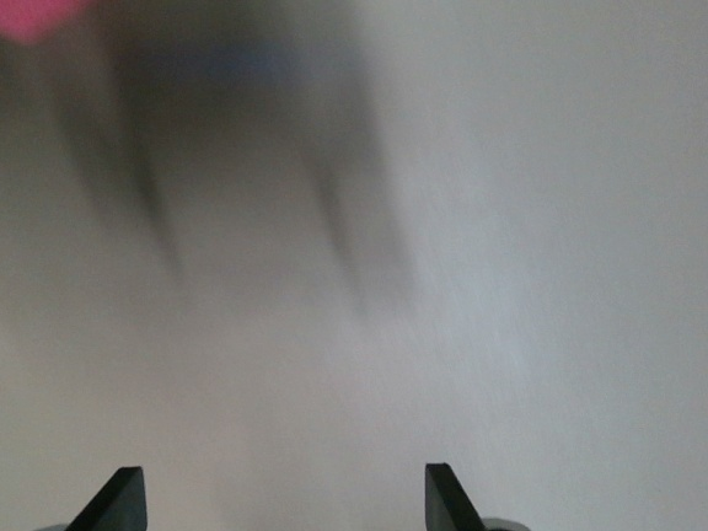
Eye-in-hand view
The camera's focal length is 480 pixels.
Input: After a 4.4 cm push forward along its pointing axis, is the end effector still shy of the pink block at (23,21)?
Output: yep
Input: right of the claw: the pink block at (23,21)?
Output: nope
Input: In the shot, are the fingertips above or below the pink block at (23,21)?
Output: below
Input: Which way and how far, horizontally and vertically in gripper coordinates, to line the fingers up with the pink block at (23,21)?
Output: left by 13.7 cm, up by 19.0 cm
